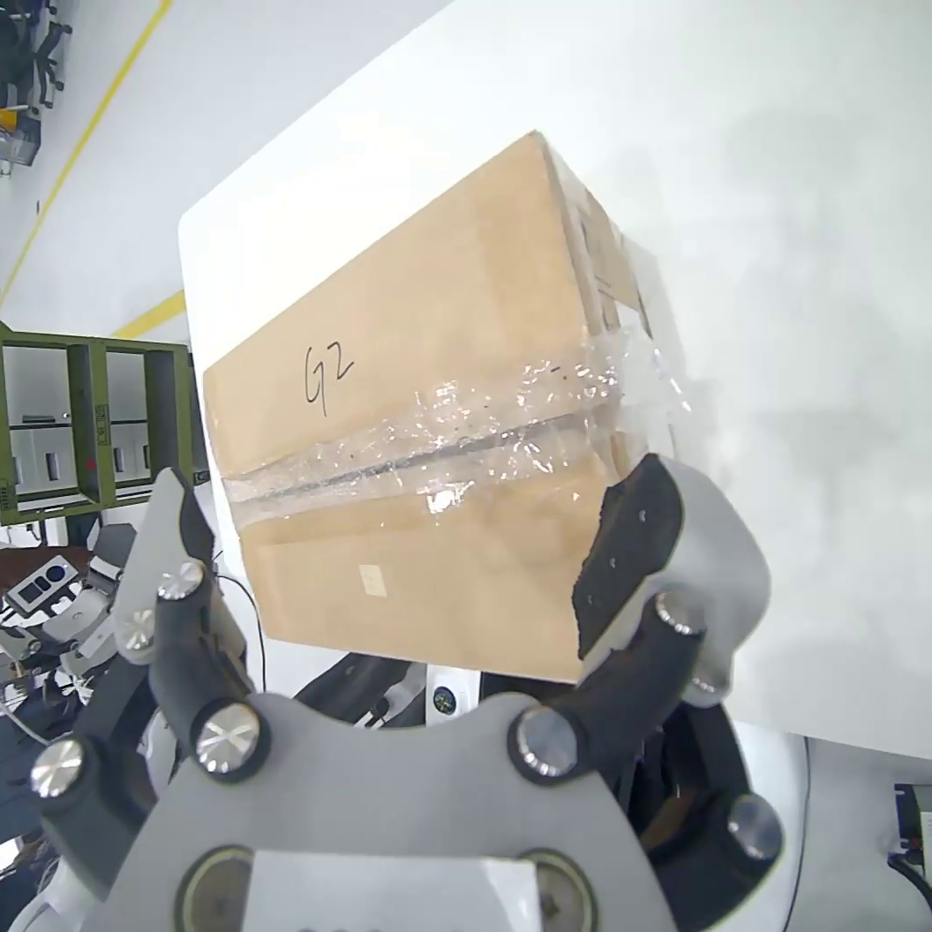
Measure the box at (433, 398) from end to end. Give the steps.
Actual size: about 23.0 cm
Edges: (387, 234), (510, 673)
Apparent size = sqrt((510 - 387)^2 + (673 - 234)^2) = 456 px
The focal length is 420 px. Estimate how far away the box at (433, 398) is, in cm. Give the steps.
Depth = focal length * actual size / apparent size = 420 * 23.0 / 456 = 21.2 cm
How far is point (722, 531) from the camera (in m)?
0.07
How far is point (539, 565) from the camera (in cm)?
18.6
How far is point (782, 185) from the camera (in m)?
0.23
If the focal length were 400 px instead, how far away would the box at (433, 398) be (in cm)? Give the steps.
Depth = focal length * actual size / apparent size = 400 * 23.0 / 456 = 20.2 cm
